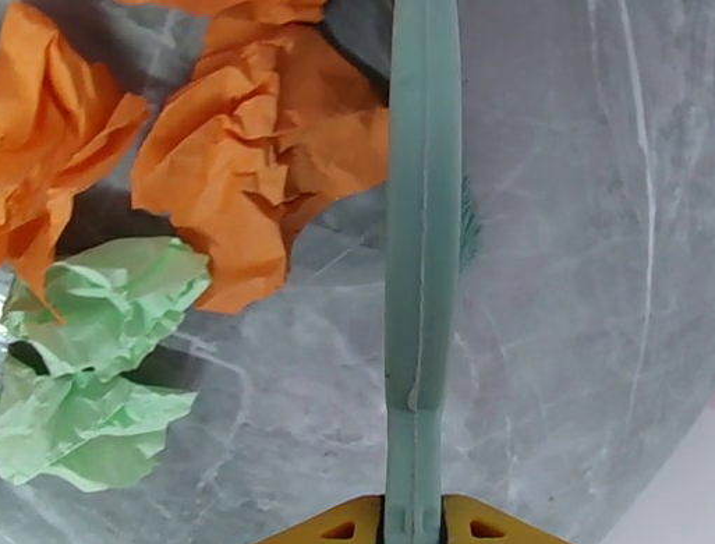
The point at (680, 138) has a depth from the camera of 234mm.
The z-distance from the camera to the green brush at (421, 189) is 74mm.
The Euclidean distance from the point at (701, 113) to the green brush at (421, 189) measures 228mm.
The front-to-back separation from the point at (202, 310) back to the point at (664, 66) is 29mm.
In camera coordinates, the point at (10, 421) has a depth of 154mm.
